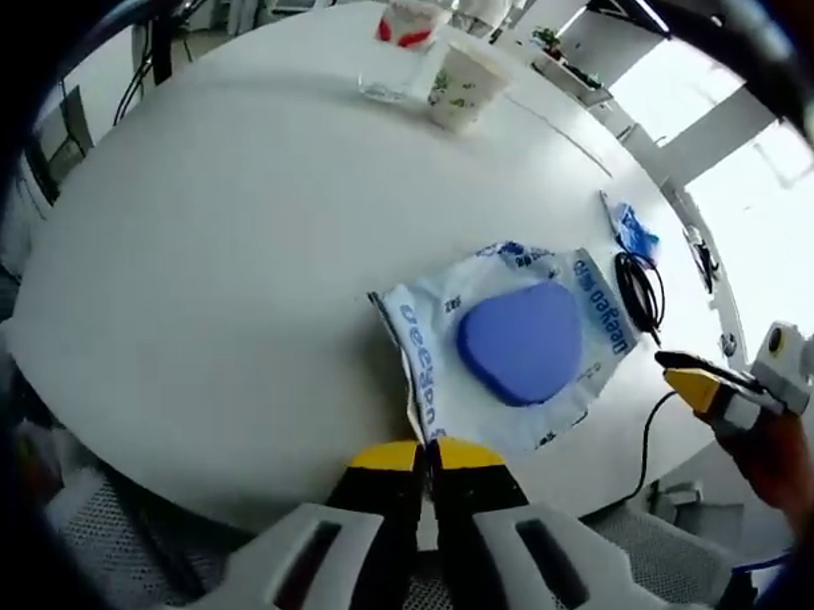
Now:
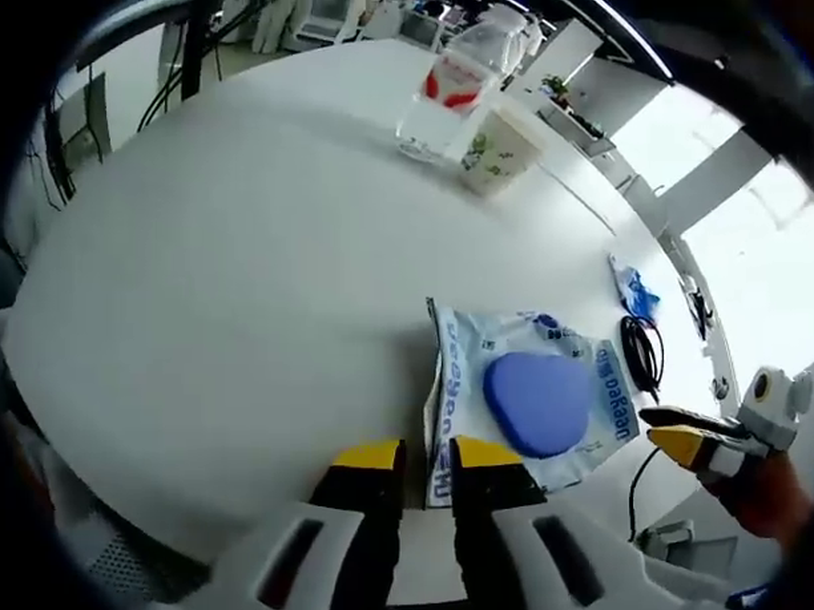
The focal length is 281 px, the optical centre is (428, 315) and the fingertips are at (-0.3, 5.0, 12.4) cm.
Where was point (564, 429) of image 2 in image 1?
[556, 366]
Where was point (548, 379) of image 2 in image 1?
[529, 316]
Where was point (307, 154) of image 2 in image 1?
[276, 116]
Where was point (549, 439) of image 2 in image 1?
[541, 382]
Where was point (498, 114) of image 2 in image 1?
[459, 50]
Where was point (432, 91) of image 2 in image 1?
[385, 34]
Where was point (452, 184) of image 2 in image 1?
[420, 121]
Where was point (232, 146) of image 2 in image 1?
[204, 120]
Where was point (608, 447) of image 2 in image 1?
[607, 364]
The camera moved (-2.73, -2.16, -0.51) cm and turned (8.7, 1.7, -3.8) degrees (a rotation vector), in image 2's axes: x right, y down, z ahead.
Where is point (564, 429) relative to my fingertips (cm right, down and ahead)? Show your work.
Same point in image 1: (556, 366)
Lens distortion: too large to triangulate
Depth ≈ 16.7 cm
Right of the camera ≈ 9.4 cm
Down from the camera ≈ 7.9 cm
Offset = (right, down, depth) - fingertips = (9.4, 7.9, 16.7) - (-0.3, 5.0, 12.4) = (9.7, 2.9, 4.3) cm
Is that point where the fingertips would close? no
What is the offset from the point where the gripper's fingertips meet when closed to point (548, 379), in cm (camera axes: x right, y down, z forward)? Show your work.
Same point in image 1: (529, 316)
Lens distortion: too large to triangulate
Depth ≈ 18.0 cm
Right of the camera ≈ 8.4 cm
Down from the camera ≈ 4.5 cm
Offset = (right, down, depth) - fingertips = (8.4, 4.5, 18.0) - (-0.3, 5.0, 12.4) = (8.7, -0.5, 5.6) cm
Is that point where the fingertips would close? no
